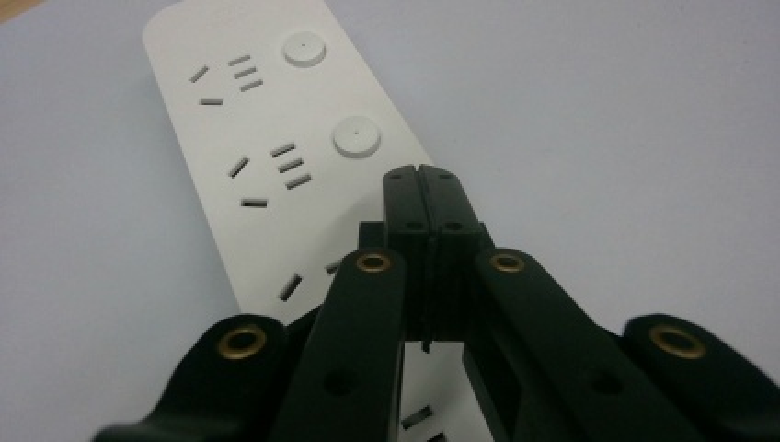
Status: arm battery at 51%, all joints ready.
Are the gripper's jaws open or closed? Closed
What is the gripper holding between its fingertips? Nothing
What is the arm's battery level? The arm's battery is at 51%.
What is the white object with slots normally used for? Plugging in electrical devices
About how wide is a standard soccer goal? A standard soccer goal is about 7.3 metres wide between the posts.
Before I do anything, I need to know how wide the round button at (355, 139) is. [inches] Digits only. 0.6
